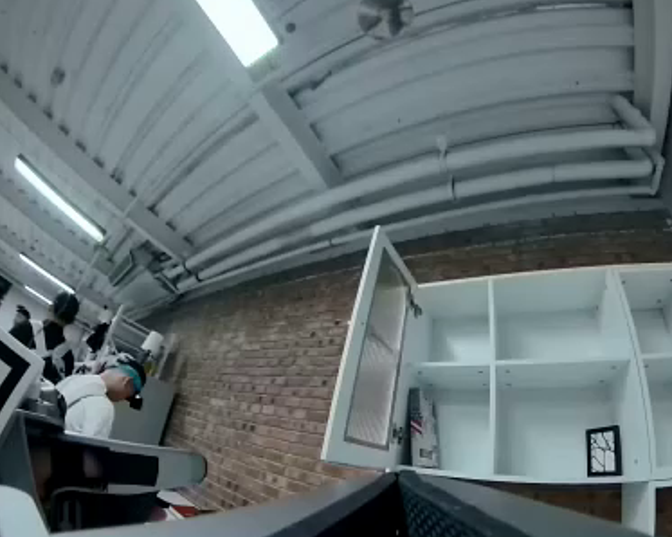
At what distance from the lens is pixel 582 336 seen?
69.4 centimetres

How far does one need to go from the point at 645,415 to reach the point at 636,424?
47mm

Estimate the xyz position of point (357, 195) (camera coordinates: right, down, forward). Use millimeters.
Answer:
(107, -392, 1485)

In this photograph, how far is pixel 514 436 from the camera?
0.626 metres

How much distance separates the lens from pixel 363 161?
1.744 metres

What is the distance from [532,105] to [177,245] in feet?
10.196

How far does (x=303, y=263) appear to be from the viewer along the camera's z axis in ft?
6.894

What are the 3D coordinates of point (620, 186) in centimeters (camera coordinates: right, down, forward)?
(132.1, -50.5, 89.5)

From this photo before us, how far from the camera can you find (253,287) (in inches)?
91.28

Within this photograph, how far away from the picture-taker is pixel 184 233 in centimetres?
277.2

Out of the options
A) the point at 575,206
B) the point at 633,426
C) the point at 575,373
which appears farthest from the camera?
the point at 575,206

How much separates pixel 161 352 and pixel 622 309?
10.928 ft

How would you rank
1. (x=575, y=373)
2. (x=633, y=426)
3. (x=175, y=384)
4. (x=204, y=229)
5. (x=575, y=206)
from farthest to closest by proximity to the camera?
(x=204, y=229) > (x=175, y=384) > (x=575, y=206) > (x=575, y=373) > (x=633, y=426)

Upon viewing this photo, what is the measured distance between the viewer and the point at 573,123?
1.100 metres

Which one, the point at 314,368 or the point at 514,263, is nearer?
the point at 514,263

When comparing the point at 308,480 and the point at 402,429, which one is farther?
the point at 308,480

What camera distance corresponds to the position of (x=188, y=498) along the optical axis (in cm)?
128.9

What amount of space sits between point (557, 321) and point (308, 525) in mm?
1106

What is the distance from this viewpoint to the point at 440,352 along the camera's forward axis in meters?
0.974

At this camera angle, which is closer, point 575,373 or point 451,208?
point 575,373

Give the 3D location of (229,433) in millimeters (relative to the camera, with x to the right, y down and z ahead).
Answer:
(-680, 930, 1431)

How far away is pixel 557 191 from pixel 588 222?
0.242 m

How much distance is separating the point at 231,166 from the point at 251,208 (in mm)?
368
